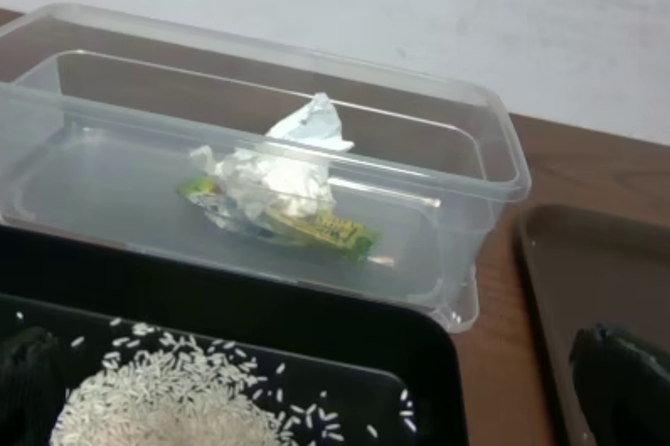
Along the gripper's pointing direction, would the white tissue seen at column 265, row 179 lie beyond a 9.1 cm advance? Yes.
How far do the fingertips need to slide left or right to match up with the white tissue seen at column 265, row 179? Tell me briefly. Roughly 2.6 cm left.
